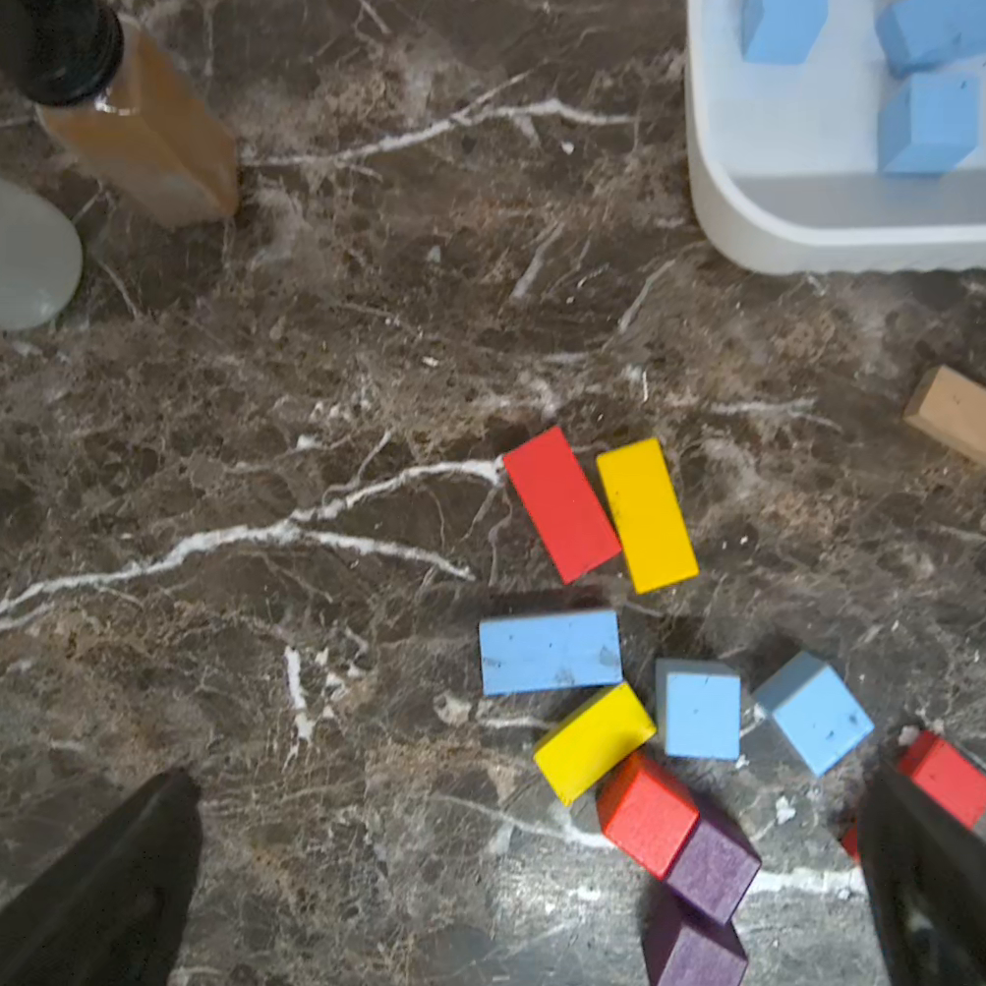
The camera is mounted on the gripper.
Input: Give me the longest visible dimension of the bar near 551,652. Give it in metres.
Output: about 0.059 m
